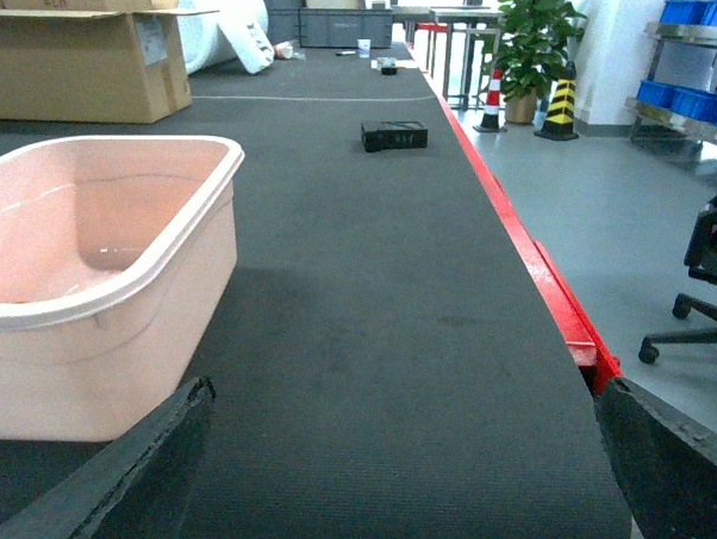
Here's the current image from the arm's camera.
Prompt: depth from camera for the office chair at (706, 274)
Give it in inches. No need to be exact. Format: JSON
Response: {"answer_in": 58}

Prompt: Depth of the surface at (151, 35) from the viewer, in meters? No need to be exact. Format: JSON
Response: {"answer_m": 1.19}

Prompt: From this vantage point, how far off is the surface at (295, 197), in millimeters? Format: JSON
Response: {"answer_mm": 787}

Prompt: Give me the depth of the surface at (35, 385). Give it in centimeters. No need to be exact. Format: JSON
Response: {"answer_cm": 29}

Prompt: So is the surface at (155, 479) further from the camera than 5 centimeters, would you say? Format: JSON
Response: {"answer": true}

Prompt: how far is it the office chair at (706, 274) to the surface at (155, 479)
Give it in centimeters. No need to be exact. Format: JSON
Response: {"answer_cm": 180}

